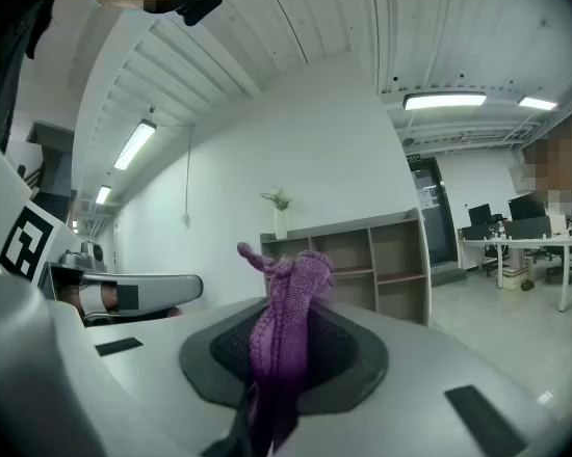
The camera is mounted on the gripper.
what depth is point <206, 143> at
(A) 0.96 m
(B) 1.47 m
B
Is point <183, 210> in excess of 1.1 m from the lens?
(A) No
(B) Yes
B
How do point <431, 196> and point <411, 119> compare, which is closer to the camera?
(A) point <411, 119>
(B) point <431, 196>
A
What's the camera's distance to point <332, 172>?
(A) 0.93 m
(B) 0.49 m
A
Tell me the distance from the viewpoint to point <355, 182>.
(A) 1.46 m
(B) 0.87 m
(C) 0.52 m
B
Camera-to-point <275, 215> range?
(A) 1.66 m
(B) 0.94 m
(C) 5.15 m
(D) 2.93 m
B
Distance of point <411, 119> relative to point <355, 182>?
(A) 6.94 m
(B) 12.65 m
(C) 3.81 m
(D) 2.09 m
D
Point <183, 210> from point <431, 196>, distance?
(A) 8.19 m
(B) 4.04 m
B
